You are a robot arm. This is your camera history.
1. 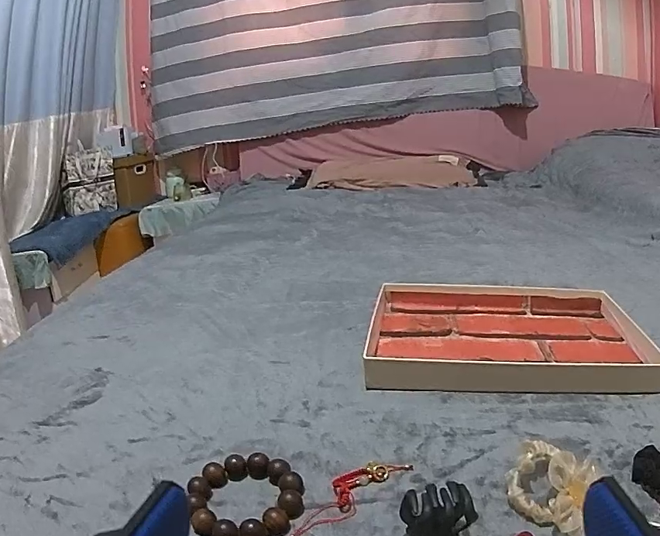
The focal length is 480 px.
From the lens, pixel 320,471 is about 36 centimeters away.
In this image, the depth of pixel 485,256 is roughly 90 centimeters.
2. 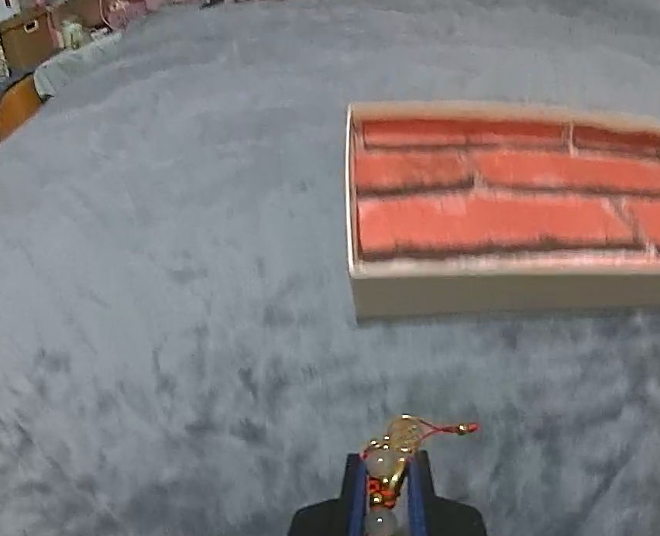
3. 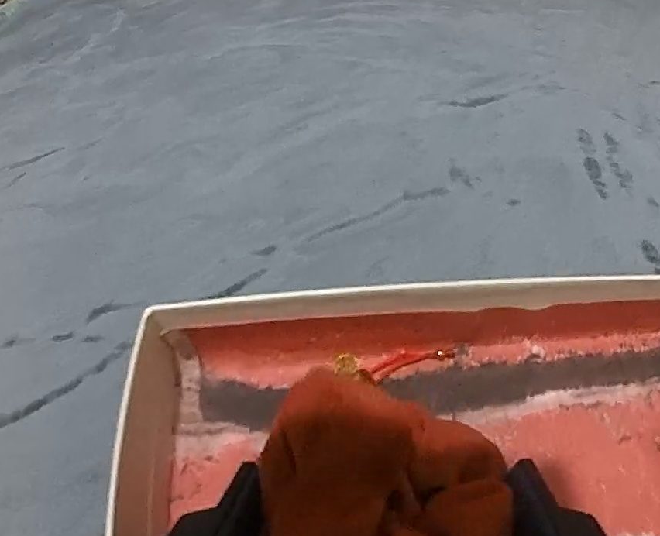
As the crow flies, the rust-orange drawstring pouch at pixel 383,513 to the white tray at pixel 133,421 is 8 centimeters.
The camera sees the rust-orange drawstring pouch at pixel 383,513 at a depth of 9 centimeters.
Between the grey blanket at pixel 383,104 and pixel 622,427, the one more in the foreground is pixel 622,427.
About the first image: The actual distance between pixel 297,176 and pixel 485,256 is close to 141 centimeters.
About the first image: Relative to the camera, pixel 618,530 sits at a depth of 8 centimeters.
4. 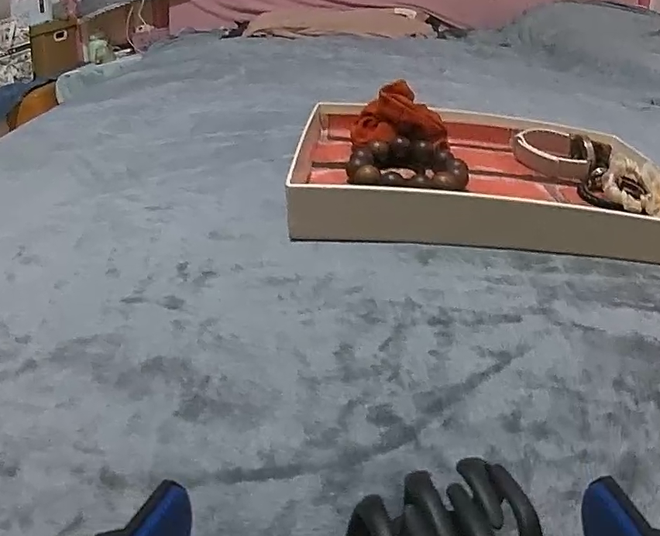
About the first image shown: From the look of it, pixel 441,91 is 201 centimeters from the camera.
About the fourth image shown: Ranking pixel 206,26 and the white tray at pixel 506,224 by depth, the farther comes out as pixel 206,26.
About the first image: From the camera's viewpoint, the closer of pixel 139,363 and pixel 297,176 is pixel 139,363.
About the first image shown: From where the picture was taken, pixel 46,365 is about 58 centimeters away.
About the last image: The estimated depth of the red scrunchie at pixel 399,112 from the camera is 39 centimeters.
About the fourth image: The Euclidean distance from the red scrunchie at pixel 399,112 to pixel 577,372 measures 27 centimeters.
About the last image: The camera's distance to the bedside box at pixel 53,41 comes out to 174 centimeters.
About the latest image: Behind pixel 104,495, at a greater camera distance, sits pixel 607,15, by 124 centimeters.
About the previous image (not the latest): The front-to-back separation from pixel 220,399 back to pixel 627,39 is 22 centimeters.
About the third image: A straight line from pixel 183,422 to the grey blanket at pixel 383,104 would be 22 centimeters long.
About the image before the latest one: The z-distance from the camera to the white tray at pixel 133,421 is 13 centimeters.
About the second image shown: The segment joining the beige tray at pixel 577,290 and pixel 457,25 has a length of 78 centimeters.
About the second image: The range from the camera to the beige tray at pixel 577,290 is 23 centimeters.
